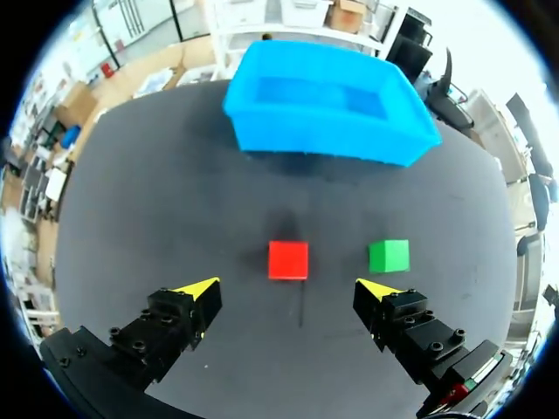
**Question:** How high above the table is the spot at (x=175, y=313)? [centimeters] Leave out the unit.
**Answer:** 10.2

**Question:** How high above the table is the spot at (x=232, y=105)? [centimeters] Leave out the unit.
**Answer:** 7.0

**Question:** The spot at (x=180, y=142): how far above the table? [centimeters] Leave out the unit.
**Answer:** 0.0

